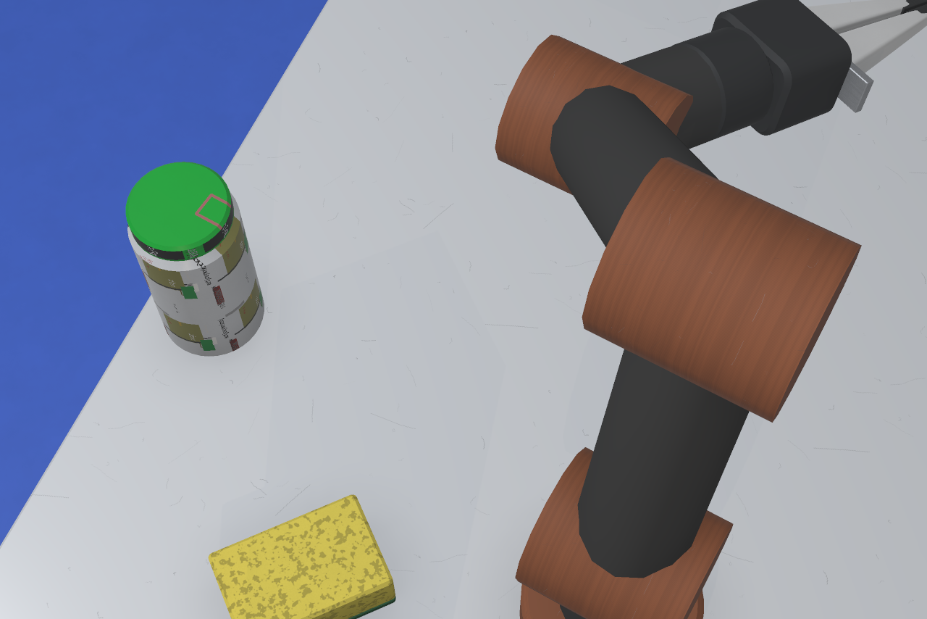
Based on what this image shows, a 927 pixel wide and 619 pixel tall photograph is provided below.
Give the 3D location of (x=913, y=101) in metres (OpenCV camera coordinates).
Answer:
(0.315, -0.146, 1.048)

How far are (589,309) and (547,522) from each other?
0.603 feet

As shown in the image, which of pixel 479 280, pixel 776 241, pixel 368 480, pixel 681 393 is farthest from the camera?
pixel 479 280

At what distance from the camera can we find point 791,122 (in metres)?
0.909

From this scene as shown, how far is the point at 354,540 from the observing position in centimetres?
86.1

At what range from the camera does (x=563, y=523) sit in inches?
29.45

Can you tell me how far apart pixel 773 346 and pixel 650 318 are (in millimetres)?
49

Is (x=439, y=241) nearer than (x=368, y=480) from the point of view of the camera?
No

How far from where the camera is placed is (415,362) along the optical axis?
0.956m

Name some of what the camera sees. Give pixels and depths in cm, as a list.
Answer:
- sponge [306, 568]: 85.4 cm

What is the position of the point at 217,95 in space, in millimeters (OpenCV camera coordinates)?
(-360, -313, 2191)

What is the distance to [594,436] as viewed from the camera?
0.930 metres

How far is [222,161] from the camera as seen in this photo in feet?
7.008

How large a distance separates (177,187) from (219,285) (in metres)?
0.064

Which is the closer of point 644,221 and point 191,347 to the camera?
point 644,221

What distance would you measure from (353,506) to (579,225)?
25.8cm

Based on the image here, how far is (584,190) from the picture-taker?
28.95 inches

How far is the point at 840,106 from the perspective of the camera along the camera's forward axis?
1046 millimetres
